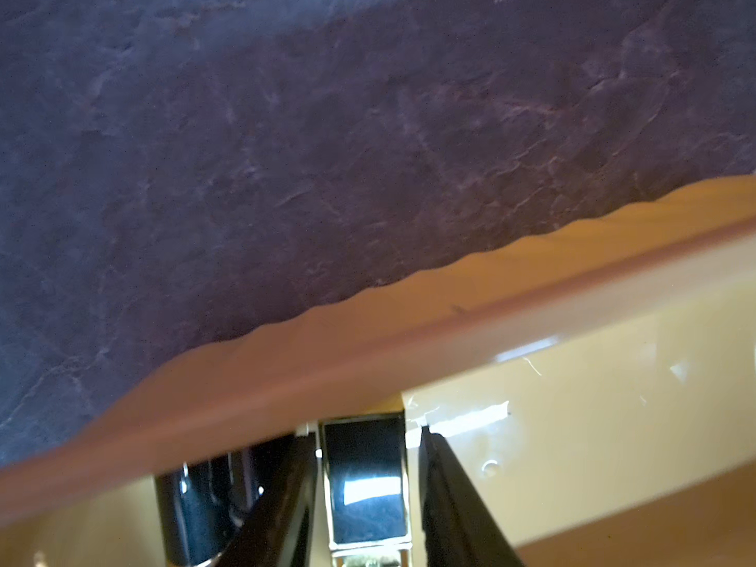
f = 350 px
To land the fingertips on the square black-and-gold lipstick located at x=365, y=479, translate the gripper 0.1 cm left, 0.2 cm down and 0.6 cm back.
